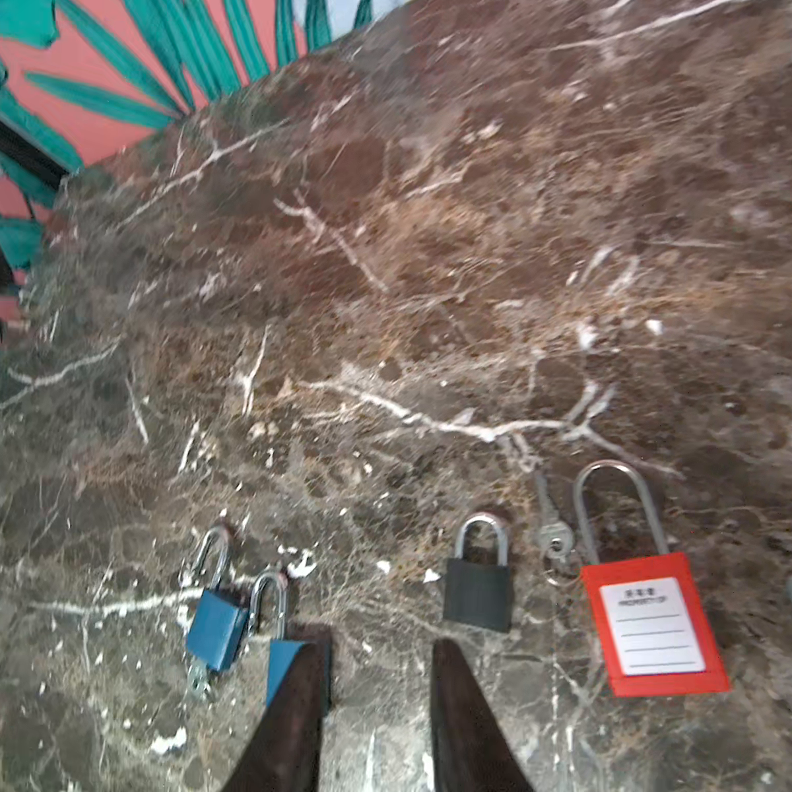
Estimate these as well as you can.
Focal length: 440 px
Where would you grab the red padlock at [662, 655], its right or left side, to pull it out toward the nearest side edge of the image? right
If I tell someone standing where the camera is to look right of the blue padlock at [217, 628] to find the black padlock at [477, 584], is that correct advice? yes
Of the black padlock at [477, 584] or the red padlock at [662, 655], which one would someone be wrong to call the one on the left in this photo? the red padlock
